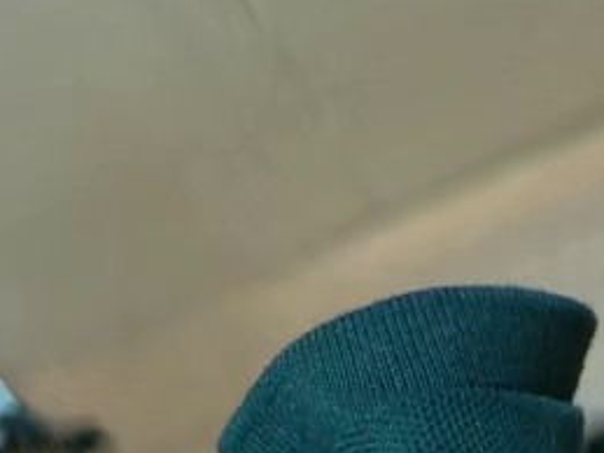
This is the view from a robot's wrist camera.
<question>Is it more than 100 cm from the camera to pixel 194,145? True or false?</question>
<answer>False.</answer>
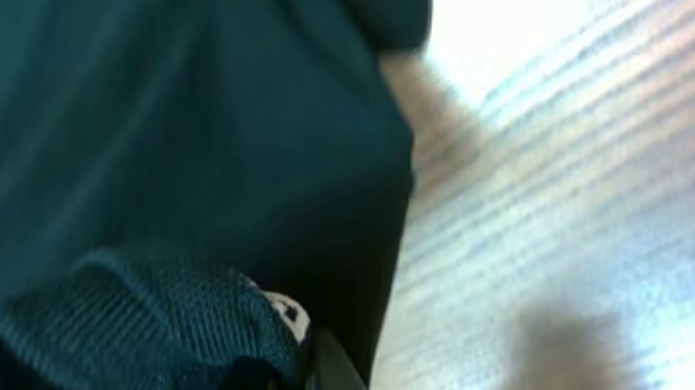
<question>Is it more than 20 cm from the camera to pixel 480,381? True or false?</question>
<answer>True.</answer>
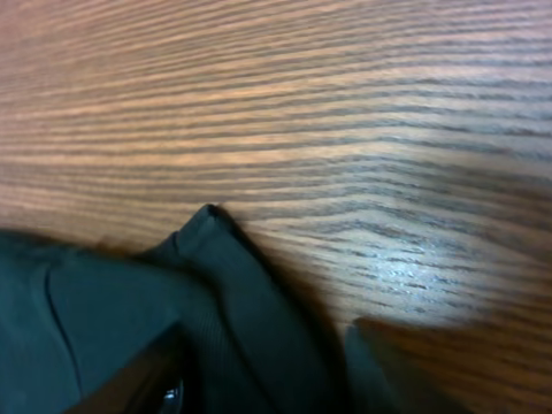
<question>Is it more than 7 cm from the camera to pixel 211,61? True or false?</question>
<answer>True.</answer>
